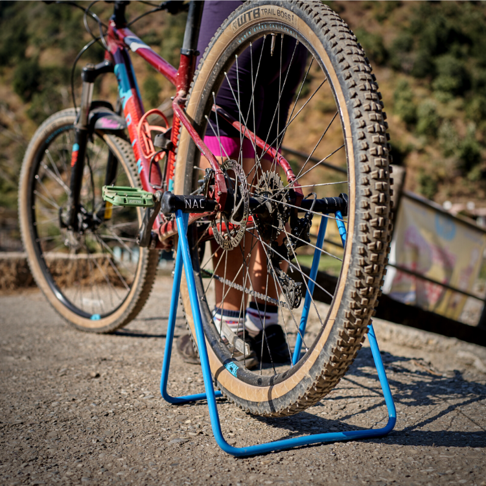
Find the depth of the bicycle fork. Measure in m. Return JSON. -> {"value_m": 1.89}
In this image, is the front wheel located at (102,235) over 1 meter away from the camera? Return JSON. -> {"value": true}
Quick one: depth of the blue bike stand located at (207,369)? Measure in m. Return JSON. -> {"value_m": 1.24}
Need depth of the black rubber grip on stand located at (186,203) from the camera. Measure in m. Return JSON. -> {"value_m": 1.31}
In terms of distance from the camera, does point (176,167) exceed point (341,347)? Return JSON. -> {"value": true}
